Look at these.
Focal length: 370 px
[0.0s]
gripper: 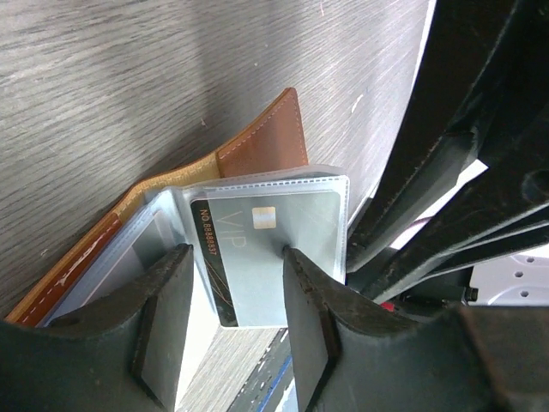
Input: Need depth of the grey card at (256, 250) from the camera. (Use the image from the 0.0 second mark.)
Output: 15 cm
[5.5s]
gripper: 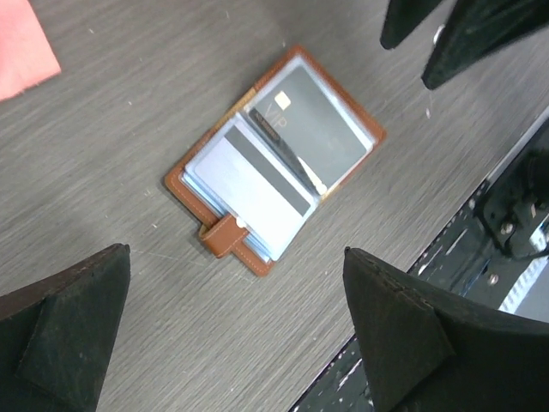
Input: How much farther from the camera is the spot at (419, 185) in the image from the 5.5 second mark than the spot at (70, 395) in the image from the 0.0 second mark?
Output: 31 cm
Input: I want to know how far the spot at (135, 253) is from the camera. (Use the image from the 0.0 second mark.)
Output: 12 cm
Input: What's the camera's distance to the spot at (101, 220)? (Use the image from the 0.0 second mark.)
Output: 11 cm
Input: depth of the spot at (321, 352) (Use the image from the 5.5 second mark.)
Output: 30 cm
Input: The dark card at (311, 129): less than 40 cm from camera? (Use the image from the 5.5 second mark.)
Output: Yes
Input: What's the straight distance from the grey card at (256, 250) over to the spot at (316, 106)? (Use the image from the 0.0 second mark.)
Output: 14 cm
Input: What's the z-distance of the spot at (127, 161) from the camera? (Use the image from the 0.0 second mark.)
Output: 12 cm
